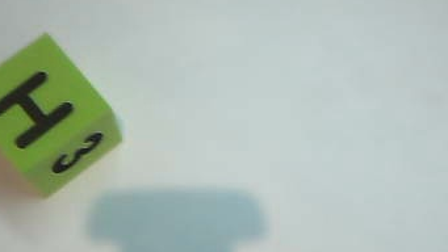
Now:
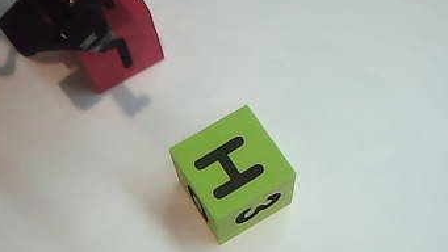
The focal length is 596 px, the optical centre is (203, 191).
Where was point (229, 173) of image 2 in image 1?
[32, 117]
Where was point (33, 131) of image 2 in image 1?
out of view
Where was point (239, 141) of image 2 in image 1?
[41, 77]
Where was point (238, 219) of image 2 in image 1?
[55, 169]
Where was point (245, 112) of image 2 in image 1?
[45, 42]
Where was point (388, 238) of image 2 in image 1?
[228, 167]
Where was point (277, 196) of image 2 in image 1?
[99, 136]
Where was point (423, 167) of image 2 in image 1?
[259, 85]
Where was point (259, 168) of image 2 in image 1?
[68, 107]
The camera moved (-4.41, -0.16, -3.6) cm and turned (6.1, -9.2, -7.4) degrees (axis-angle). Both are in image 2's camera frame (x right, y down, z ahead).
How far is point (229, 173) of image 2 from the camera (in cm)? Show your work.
Match in image 1: (32, 117)
Lens distortion: small
Without the rotation = (32, 117) rotated by (-6.1, 9.2, 7.4) degrees = (139, 168)
Parallax in x = 139 - 229 = -90 px
Pixels from centre = 139 - 203 = -64 px
Depth = (focal length * move right - pixels from centre * move ahead) / parallax = (596 * (-4.41) - (-64) * (-3.6)) / (-90) = (-2628.36 - 230.4) / (-90) = -2858.76 / (-90) = 31.8 cm
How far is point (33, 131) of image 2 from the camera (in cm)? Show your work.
Match in image 1: out of view, so can't triangulate
Depth by eye ~ 39.7 cm
